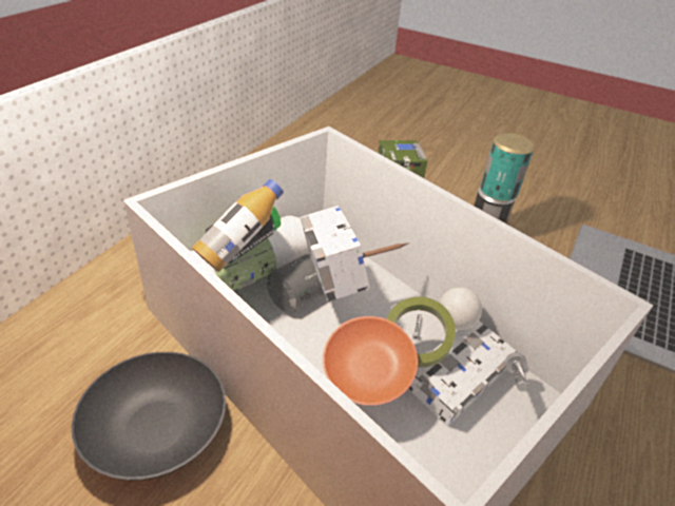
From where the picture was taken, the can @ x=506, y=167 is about 958 mm away.
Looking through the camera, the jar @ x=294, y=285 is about 860 mm away.
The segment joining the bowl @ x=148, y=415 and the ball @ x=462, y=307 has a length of 479 mm.
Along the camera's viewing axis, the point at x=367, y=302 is 939 mm out.
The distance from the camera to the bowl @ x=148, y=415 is 733 mm.
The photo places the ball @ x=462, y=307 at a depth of 798 mm.
